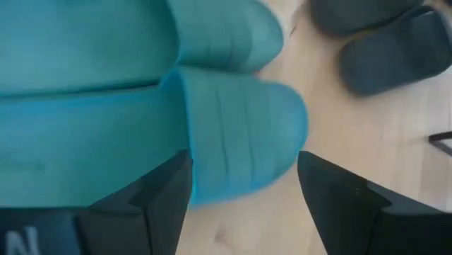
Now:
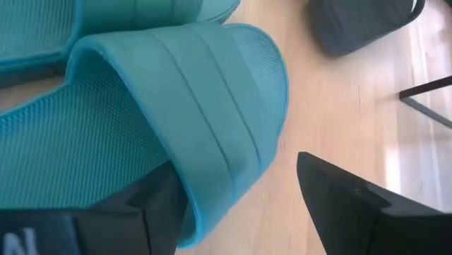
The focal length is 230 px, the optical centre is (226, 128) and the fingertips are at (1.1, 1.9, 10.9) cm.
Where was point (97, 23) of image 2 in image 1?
[187, 58]
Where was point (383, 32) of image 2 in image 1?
[412, 80]
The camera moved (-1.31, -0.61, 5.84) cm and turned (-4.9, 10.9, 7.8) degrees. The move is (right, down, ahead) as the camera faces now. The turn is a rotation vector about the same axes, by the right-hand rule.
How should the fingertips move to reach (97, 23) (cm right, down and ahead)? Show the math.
Match in image 1: (187, 58)
Lens distortion: small
Corrected for the turn = (187, 58) rotated by (4.9, -10.9, -7.8) degrees = (126, 41)
Shift in x = 126 − 97 = 29 px
Pixels from centre = 126 − 226 = -100 px
Depth = (focal length × move right − pixels from centre × move ahead) ÷ shift = (230 × (-1.31) − (-100) × 5.84) ÷ 29 = (-301.3 − (-584)) ÷ 29 = 282.7 ÷ 29 = 9.7 cm
Right of the camera = (x − centre x) × depth ÷ focal length = (97 − 226) × 9.7 ÷ 230 = -5.4 cm
Down from the camera = (y − centre y) × depth ÷ focal length = (23 − 128) × 9.7 ÷ 230 = -4.4 cm
From the fingertips = (right, down, depth) − fingertips = (-5.4, -4.4, 9.7) − (1.1, 1.9, 10.9) = (-6.5, -6.3, -1.2) cm
Between the fingers? no
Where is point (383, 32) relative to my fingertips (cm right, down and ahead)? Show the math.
Match in image 1: (412, 80)
Lens distortion: small
Corrected for the turn = (412, 80) rotated by (4.9, -10.9, -7.8) degrees = (344, 46)
Shift in x = 344 − 383 = -39 px
Pixels from centre = 344 − 226 = 118 px
Depth = (focal length × move right − pixels from centre × move ahead) ÷ shift = (230 × (-1.31) − 118 × 5.84) ÷ (-39) = (-301.3 − 689.12) ÷ (-39) = -990.42 ÷ (-39) = 25.4 cm
Right of the camera ≈ 17.7 cm
Down from the camera ≈ -10.8 cm
From the fingertips = (right, down, depth) − fingertips = (17.7, -10.8, 25.4) − (1.1, 1.9, 10.9) = (16.6, -12.7, 14.5) cm
Between the fingers? no
